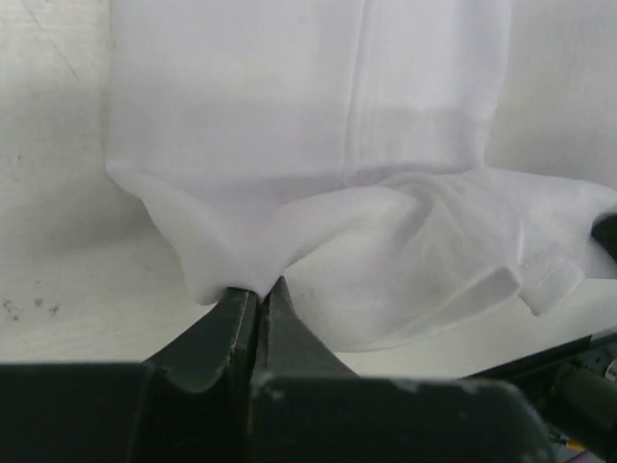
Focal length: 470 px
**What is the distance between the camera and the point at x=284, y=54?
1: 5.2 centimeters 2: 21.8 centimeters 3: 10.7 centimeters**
2

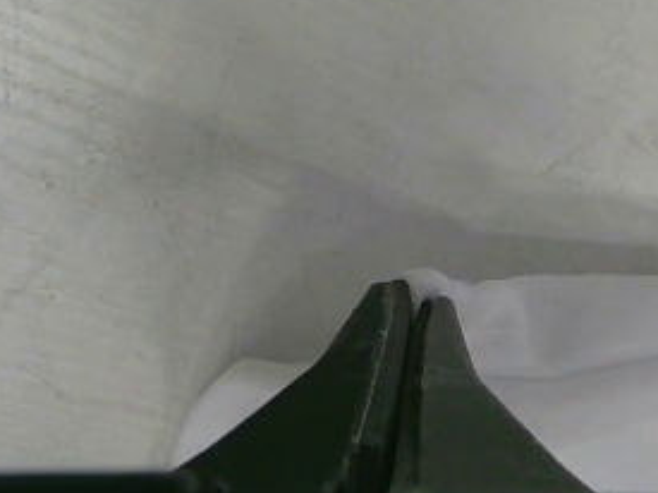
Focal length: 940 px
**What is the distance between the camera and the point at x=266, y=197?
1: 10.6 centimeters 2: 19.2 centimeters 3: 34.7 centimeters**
2

